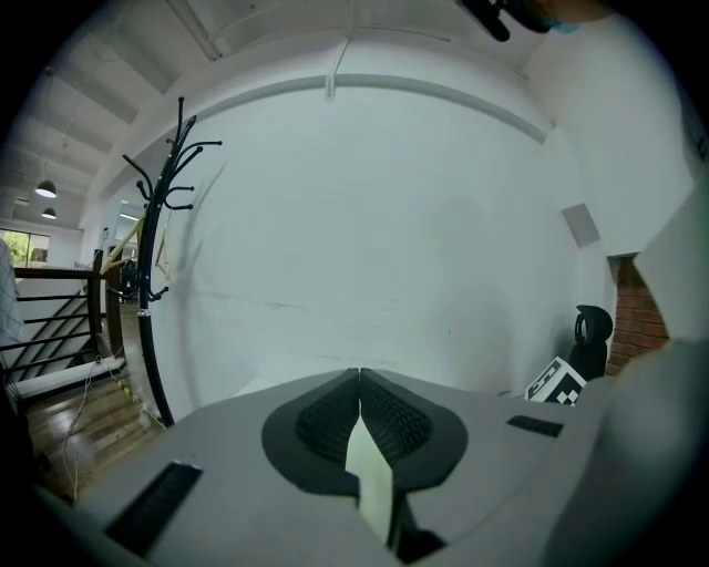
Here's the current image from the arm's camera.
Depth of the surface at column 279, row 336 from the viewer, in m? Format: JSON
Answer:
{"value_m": 0.526}
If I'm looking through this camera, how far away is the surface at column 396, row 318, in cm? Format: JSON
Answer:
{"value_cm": 51.5}
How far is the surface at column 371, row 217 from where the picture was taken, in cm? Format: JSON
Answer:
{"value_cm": 52.3}
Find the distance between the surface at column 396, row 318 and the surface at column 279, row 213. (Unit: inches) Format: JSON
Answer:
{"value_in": 21.1}
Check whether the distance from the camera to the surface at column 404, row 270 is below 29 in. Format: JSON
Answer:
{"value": true}
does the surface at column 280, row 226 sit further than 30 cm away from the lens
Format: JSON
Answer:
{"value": true}
